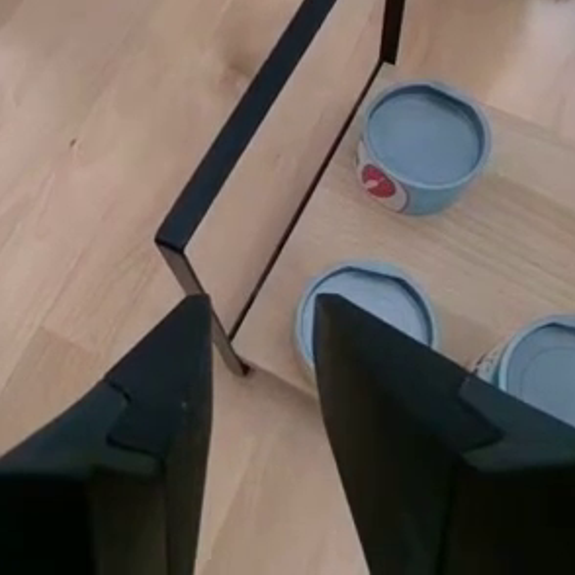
Operator: what is distance of the can located at <427, 126> to the camera
Options: 519 millimeters | 329 millimeters | 821 millimeters
Robot: 329 millimeters
Operator: Not the length, the width: how wide is the can located at <427, 126>?
Options: 39 millimeters | 179 millimeters | 65 millimeters | 108 millimeters
Robot: 65 millimeters
